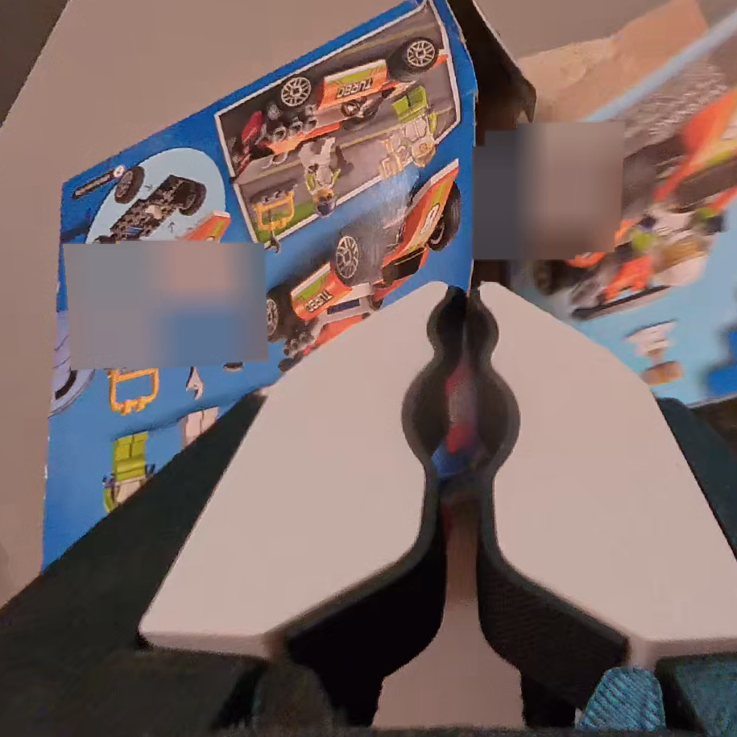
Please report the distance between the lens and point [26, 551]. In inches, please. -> 10.6 in
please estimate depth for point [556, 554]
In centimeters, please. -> 7.0 cm
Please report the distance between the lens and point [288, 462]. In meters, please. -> 0.086 m
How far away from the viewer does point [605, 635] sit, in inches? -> 2.5 in
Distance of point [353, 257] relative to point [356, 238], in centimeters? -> 0.5 cm
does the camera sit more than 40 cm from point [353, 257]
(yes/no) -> no
